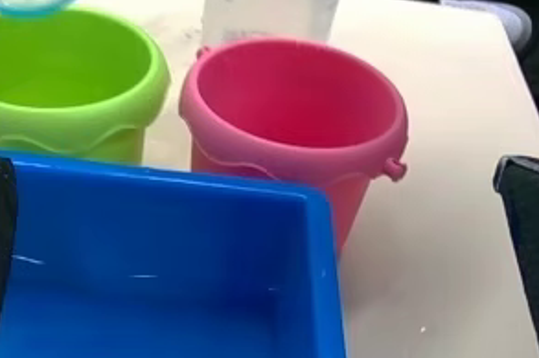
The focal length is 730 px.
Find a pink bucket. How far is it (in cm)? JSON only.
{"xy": [291, 111], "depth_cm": 39.7}
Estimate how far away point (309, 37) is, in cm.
42.0
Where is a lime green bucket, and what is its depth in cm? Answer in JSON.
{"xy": [67, 83], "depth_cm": 40.0}
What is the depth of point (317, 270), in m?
0.276
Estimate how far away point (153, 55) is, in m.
0.362
